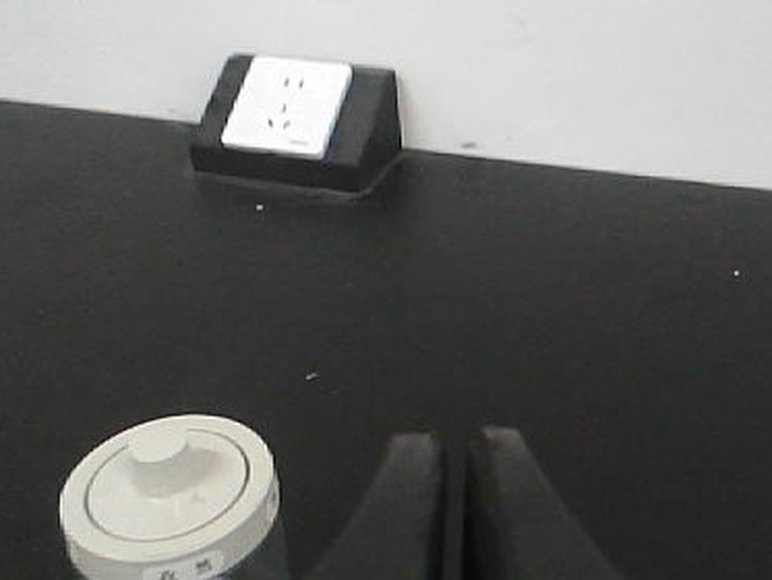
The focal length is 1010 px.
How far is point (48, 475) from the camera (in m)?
0.52
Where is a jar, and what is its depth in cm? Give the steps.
Position in the image: (170, 508)
Endpoints: (76, 573), (280, 527)
Size in the image = √((280 − 76)² + (573 − 527)²) = 209 px
True size ≈ 7.6 cm
Distance from the camera = focal length × true size ÷ size in the image = 1010 × 7.6 ÷ 209 = 36.7 cm
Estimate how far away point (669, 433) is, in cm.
53.7
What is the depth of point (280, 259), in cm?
69.7
